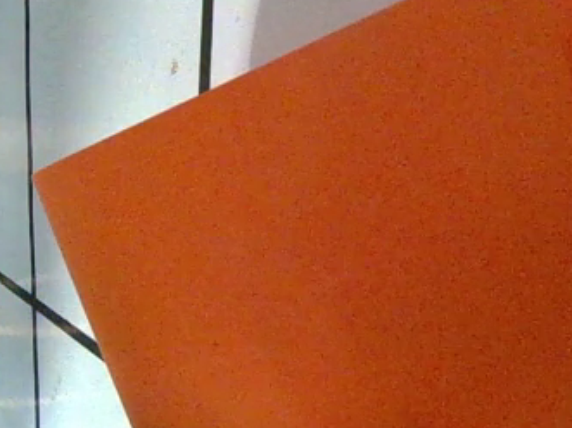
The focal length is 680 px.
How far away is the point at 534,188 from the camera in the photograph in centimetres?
6.8

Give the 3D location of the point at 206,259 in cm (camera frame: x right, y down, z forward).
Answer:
(-1.1, 0.7, 10.2)

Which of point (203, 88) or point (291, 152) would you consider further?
point (203, 88)

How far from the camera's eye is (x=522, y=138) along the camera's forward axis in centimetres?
6.8

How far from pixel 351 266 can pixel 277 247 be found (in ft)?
0.040

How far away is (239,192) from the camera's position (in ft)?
0.314

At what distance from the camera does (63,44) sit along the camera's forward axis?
18.9 centimetres

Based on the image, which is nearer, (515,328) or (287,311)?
(515,328)

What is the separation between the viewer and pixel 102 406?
0.607 feet

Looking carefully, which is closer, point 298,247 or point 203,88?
point 298,247

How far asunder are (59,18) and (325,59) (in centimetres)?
12.8

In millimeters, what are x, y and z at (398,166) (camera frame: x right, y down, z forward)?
(13, -5, 78)

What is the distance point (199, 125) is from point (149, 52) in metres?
0.059

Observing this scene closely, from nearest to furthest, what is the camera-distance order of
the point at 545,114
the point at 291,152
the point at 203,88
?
the point at 545,114, the point at 291,152, the point at 203,88

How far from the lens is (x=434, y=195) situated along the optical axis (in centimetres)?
7.6

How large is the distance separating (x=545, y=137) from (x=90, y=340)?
15.1cm

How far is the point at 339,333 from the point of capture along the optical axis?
8.9 cm

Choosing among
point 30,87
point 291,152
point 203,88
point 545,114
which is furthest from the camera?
point 30,87

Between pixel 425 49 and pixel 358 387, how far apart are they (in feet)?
0.143

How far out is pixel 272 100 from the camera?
0.089 meters

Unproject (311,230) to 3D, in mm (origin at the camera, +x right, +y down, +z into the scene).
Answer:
(4, 2, 88)

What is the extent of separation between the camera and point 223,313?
4.04 inches

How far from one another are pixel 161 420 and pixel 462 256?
2.64 inches
